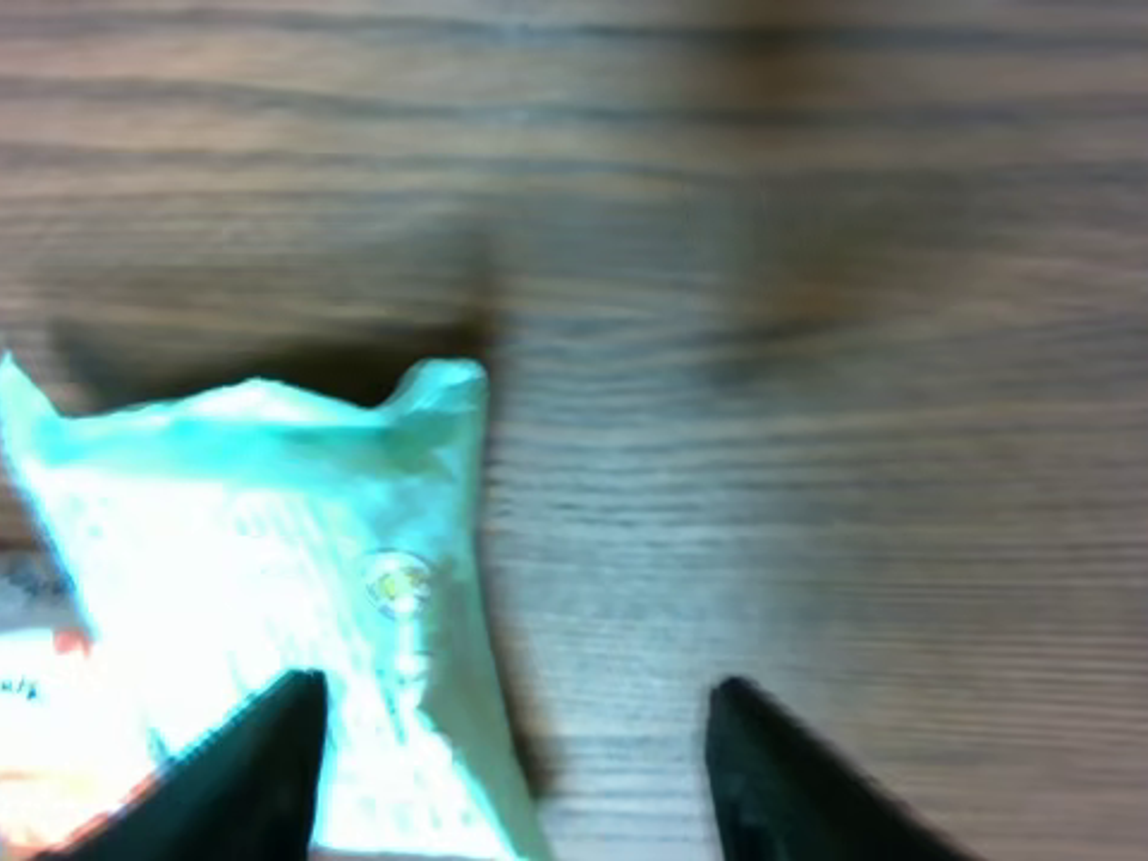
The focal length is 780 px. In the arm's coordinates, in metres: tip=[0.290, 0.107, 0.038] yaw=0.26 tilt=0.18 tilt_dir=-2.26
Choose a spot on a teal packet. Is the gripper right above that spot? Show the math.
Teal packet: at (254, 510)
Spot straight below the gripper: (561, 496)
Gap right in the picture: about -0.040 m
Gap up in the picture: about 0.012 m
Picture right, in the arm's axes = (cos(yaw), sin(yaw)) = (cos(0.26), sin(0.26)) = (0.966, 0.257)
Picture up, in the arm's axes = (-sin(yaw), cos(yaw)) = (-0.257, 0.966)
Move = gap right * picture right + gap up * picture up = -0.040 * (0.966, 0.257) + 0.012 * (-0.257, 0.966) = (-0.042, 0.001) m
Target = tip + move = (0.290, 0.107) + (-0.042, 0.001) = (0.248, 0.108) m
Length of the move = sqrt((-0.042)^2 + 0.001^2) = 0.042 m
Lined up (within 0.02 m)? 0.042 >= 0.02, so no
